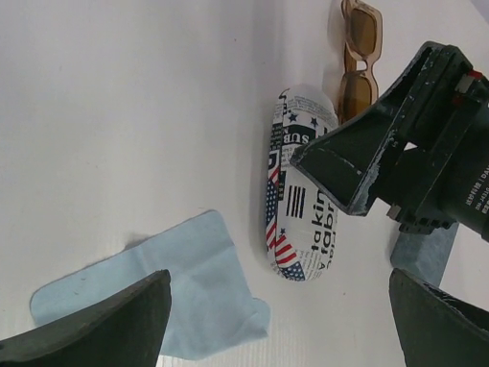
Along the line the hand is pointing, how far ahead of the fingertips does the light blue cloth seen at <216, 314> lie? 4.0 cm
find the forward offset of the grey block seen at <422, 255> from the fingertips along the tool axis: 15.9 cm
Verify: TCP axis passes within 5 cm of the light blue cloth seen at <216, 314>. no
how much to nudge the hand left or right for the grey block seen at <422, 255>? right: 15.8 cm
